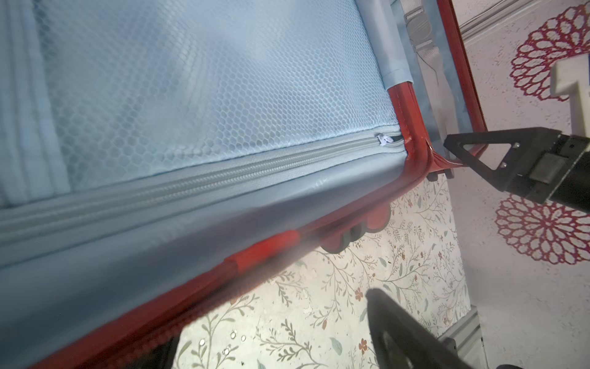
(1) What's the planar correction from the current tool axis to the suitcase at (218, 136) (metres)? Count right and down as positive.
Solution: (-0.03, -0.06)
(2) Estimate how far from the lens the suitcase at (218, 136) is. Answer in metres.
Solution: 0.10
